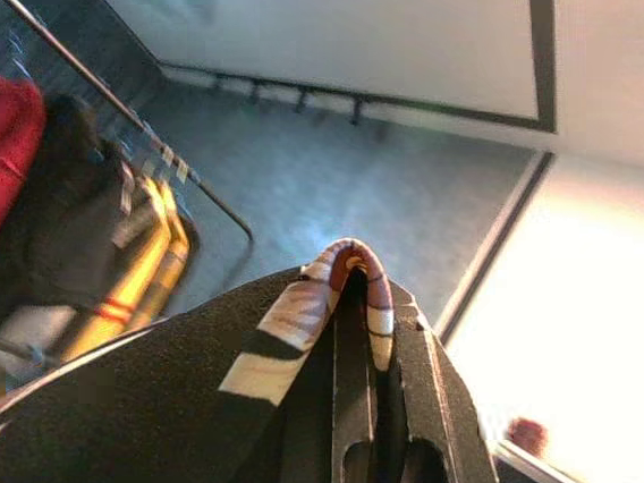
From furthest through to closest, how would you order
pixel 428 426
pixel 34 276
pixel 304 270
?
pixel 34 276 → pixel 304 270 → pixel 428 426

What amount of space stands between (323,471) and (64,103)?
91.8 cm

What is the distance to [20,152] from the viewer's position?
0.735 metres

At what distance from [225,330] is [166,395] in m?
0.014

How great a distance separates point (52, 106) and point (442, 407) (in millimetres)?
922

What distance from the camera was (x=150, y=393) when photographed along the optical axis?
0.221 ft

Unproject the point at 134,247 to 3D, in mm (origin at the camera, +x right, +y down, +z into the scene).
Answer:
(-354, 11, 866)

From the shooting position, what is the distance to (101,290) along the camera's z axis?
822 millimetres

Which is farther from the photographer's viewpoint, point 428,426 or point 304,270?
point 304,270

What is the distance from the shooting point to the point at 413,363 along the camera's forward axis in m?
0.072

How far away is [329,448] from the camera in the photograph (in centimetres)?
6.3

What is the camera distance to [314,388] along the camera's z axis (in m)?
0.070

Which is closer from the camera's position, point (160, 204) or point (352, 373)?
point (352, 373)

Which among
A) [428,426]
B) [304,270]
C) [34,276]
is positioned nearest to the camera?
[428,426]

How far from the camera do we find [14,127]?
0.730 metres

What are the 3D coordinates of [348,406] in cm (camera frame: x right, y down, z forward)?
(0.4, 2.4, 6.7)

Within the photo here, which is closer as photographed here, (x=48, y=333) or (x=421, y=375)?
(x=421, y=375)

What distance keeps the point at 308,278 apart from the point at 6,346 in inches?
32.64

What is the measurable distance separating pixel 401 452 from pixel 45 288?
32.20 inches

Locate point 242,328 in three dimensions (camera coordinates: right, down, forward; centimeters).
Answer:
(-1.3, 1.4, 7.6)

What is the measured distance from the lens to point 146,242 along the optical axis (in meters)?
0.880

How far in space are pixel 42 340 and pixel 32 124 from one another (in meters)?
0.356

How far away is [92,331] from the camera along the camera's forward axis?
82.0cm
